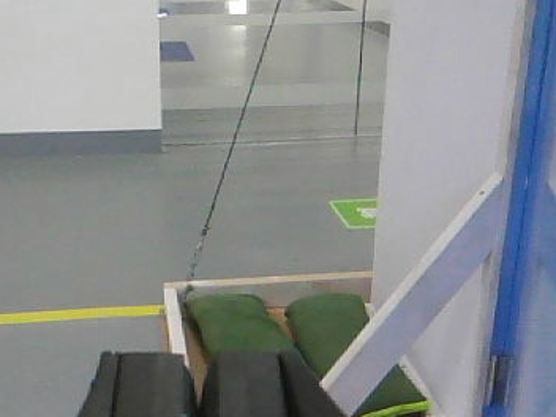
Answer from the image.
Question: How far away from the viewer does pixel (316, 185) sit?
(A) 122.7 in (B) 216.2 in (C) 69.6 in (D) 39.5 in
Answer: A

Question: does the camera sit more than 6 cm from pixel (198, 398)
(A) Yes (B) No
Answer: A

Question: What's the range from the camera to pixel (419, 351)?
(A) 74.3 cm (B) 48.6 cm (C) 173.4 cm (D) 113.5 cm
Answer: C

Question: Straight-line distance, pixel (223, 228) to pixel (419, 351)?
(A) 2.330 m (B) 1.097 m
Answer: B

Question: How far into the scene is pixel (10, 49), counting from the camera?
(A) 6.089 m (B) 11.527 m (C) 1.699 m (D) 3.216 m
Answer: D

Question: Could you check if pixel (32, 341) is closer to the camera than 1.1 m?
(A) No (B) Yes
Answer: A

